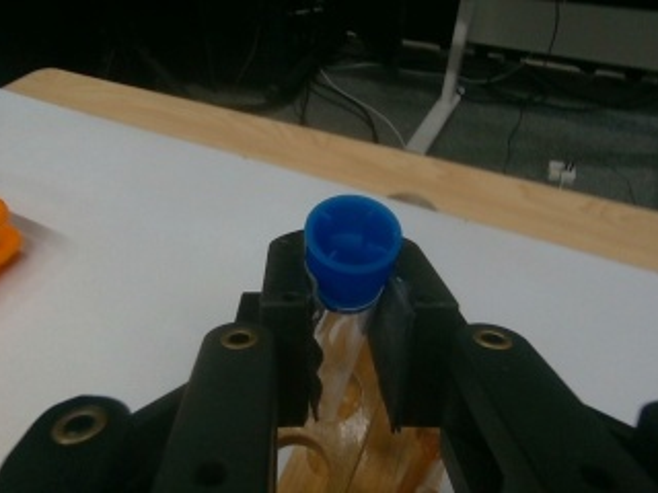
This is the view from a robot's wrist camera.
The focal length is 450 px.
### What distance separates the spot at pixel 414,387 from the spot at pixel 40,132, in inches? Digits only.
19.6

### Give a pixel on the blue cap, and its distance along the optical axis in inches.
354,249, 3.5 inches

